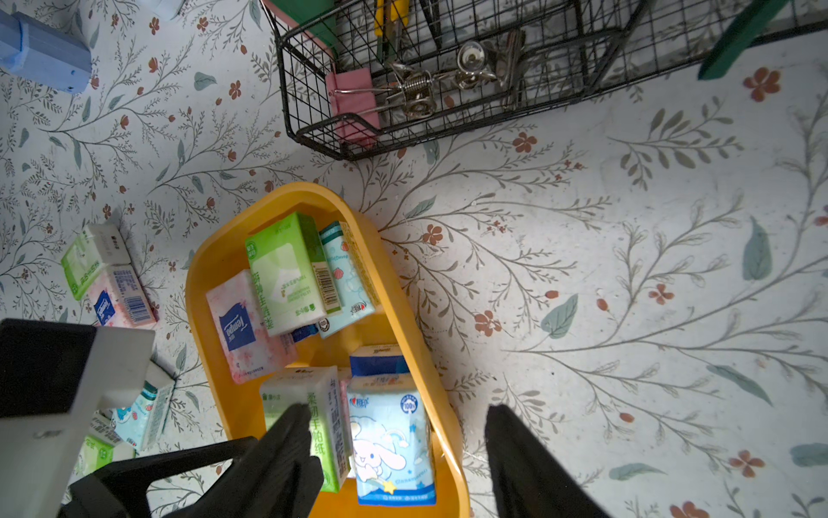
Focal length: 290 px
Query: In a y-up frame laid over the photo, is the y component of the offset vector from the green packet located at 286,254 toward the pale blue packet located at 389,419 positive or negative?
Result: negative
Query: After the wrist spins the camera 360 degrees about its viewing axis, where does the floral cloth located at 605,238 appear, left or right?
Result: right
